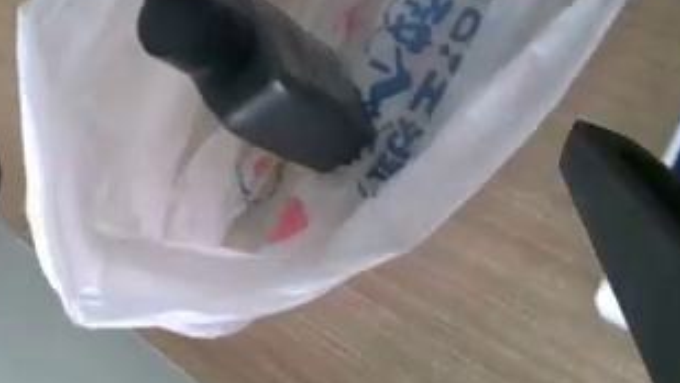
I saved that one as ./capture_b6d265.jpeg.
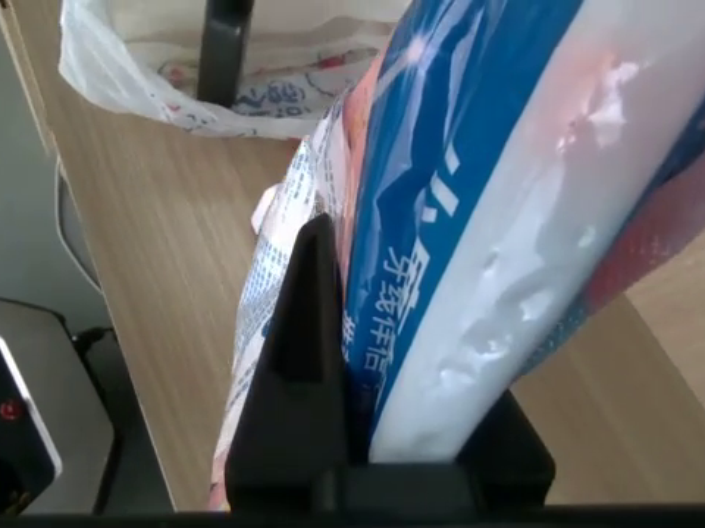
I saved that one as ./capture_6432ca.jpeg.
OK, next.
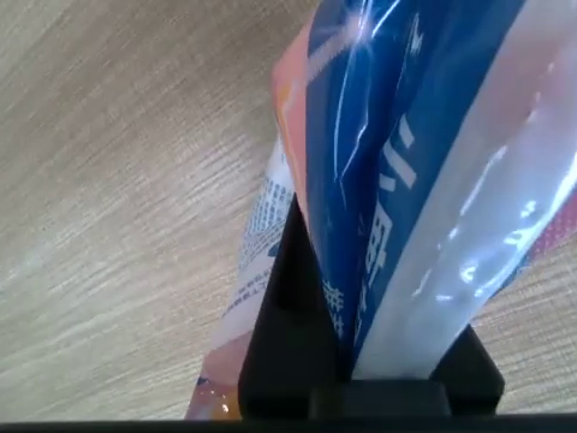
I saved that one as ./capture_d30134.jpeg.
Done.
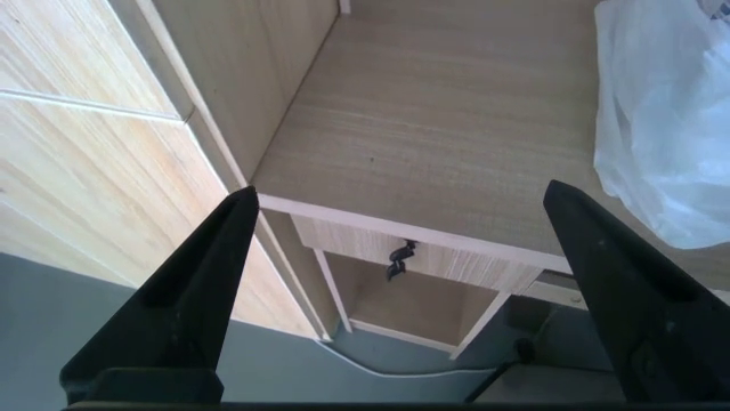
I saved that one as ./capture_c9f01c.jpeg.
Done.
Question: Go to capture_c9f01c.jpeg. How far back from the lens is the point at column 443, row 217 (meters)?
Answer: 0.358 meters

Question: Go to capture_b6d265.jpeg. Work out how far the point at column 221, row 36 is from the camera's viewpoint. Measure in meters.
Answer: 0.252 meters

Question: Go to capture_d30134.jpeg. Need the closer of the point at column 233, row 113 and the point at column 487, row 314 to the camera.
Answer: The point at column 487, row 314

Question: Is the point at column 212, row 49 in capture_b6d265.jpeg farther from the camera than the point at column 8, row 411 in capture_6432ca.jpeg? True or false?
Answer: False

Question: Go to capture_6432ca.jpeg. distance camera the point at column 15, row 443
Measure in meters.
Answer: 1.068 meters

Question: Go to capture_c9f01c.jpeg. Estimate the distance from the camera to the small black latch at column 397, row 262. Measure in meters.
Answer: 0.407 meters

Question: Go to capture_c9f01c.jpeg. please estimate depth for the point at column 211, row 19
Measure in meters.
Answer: 0.277 meters

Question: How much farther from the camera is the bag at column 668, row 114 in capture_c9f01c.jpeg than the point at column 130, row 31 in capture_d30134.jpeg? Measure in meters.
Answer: 0.075 meters

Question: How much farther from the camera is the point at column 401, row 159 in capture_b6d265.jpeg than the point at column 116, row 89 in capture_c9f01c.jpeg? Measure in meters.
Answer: 0.075 meters

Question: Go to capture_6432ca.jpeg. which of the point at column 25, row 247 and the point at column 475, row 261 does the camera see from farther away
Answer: The point at column 25, row 247

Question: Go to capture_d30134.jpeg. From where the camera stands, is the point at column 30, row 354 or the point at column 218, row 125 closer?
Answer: The point at column 218, row 125

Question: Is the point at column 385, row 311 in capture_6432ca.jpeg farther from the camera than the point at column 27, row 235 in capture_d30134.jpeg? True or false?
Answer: False

